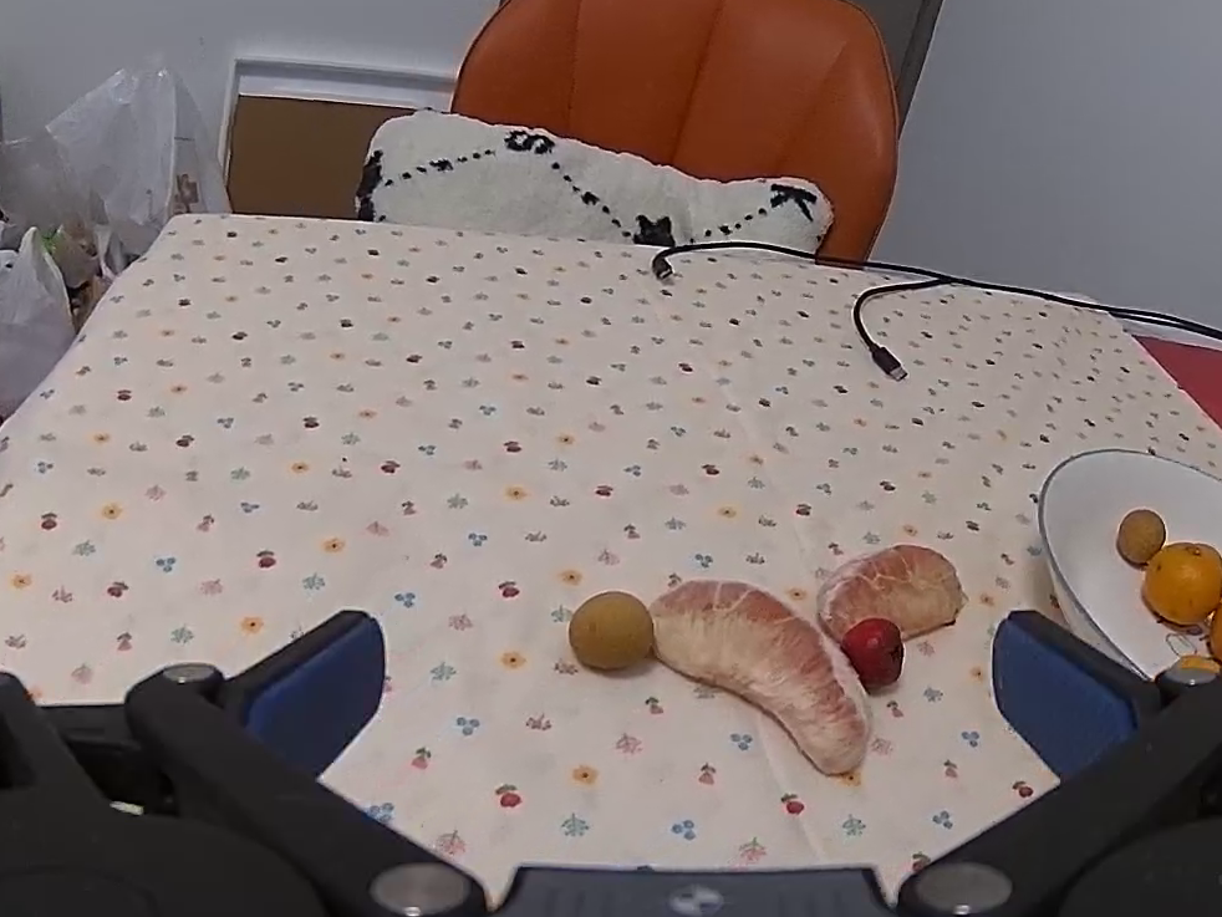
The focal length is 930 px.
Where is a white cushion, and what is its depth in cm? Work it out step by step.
Location: (589, 183)
Edge pixels: (365, 162), (834, 214)
Apparent size = sqrt((834 - 365)**2 + (214 - 162)**2) = 472 px
Physical size ~ 48.4 cm
Depth = focal length * physical size / apparent size = 930 * 48.4 / 472 = 95.4 cm
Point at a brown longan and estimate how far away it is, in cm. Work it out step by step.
Location: (614, 632)
Edge pixels: (568, 632), (653, 632)
Apparent size = 653 - 568 = 85 px
Physical size ~ 2.9 cm
Depth = focal length * physical size / apparent size = 930 * 2.9 / 85 = 31.7 cm
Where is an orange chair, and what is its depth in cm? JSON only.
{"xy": [688, 64], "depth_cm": 99.5}
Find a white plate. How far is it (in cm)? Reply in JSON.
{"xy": [1088, 551], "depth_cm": 41.3}
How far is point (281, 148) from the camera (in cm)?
154.0
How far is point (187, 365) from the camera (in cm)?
38.5
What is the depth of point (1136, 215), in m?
1.302
